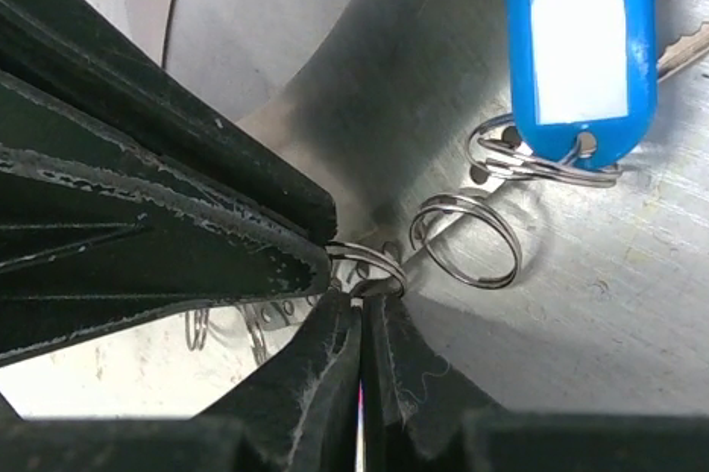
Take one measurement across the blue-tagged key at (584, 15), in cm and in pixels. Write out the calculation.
Physical size ≈ 2.2 cm
Edge pixels: (509, 15), (653, 15)
Size in the image = 653 - 509 = 144 px
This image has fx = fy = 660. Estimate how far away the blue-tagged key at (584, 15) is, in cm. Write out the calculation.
Depth = focal length · physical size / size in the image = 660 · 2.2 / 144 = 10.1 cm
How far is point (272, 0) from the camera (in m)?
0.15
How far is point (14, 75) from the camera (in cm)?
10.1
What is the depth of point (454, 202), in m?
0.13
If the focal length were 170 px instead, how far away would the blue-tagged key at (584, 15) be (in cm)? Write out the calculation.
Depth = focal length · physical size / size in the image = 170 · 2.2 / 144 = 2.6 cm
